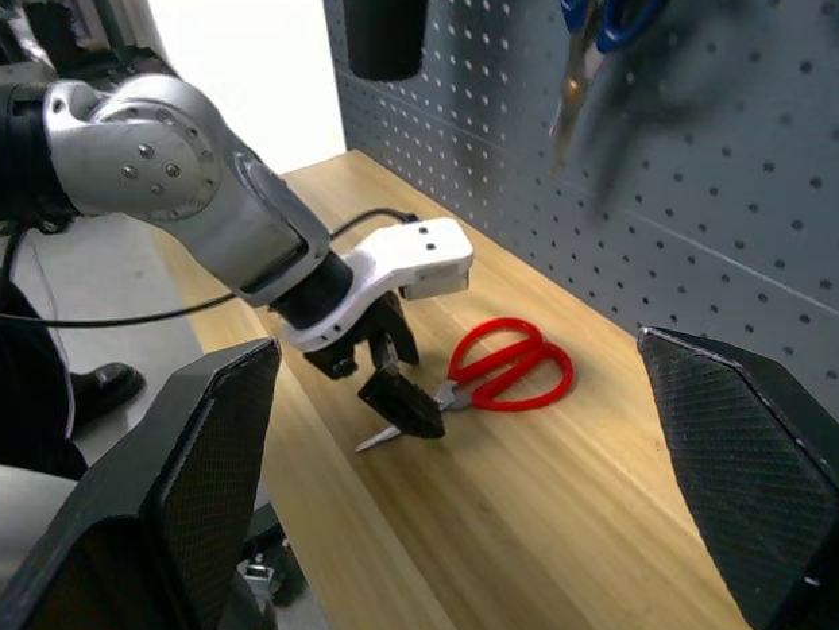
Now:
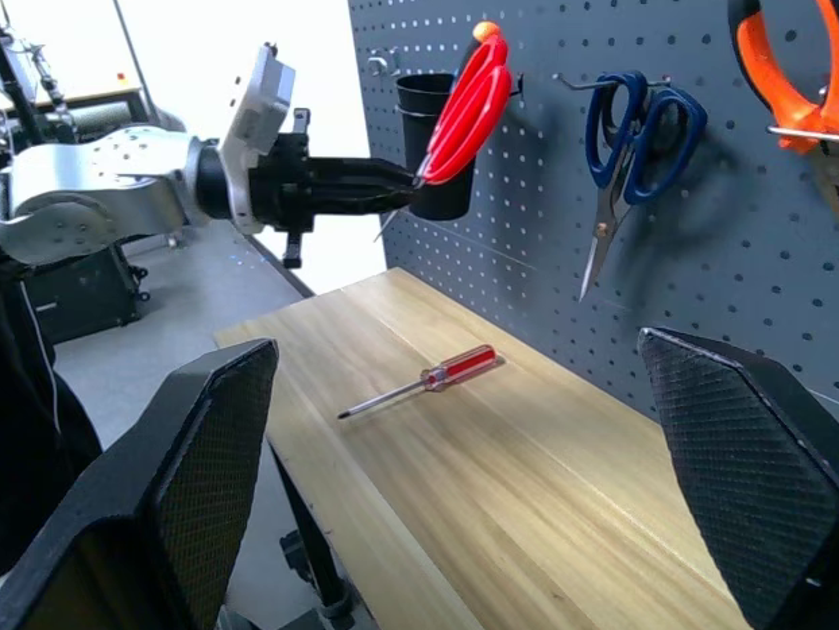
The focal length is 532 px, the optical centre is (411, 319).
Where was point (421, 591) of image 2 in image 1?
[340, 499]
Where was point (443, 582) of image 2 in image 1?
[364, 489]
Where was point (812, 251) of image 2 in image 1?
[822, 113]
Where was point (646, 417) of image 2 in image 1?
[608, 318]
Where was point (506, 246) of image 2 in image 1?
[467, 120]
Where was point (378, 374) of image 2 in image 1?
hidden
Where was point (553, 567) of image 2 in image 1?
[486, 476]
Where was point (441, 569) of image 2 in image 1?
[364, 476]
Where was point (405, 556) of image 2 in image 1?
[326, 461]
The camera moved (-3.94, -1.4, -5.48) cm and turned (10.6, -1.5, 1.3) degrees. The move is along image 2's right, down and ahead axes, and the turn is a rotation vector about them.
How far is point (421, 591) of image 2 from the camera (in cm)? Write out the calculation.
Same point in image 1: (340, 499)
Lens distortion: small
Corrected for the turn = (340, 499) rotated by (-10.6, 1.5, -1.3) degrees = (354, 618)
Shift in x = 354 − 421 = -67 px
Pixels from centre = 354 − 411 = -57 px
Depth = (focal length × move right − pixels from centre × move ahead) / shift = (532 × (-3.94) − (-57) × (-5.48)) / (-67) = (-2096.08 − 312.36) / (-67) = -2408.44 / (-67) = 35.9 cm
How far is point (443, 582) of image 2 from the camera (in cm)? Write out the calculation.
Same point in image 1: (364, 489)
Lens distortion: small
Corrected for the turn = (364, 489) rotated by (-10.6, 1.5, -1.3) degrees = (380, 606)
Shift in x = 380 − 443 = -63 px
Pixels from centre = 380 − 411 = -31 px
Depth = (focal length × move right − pixels from centre × move ahead) / shift = (532 × (-3.94) − (-31) × (-5.48)) / (-63) = (-2096.08 − 169.88) / (-63) = -2265.96 / (-63) = 36.0 cm
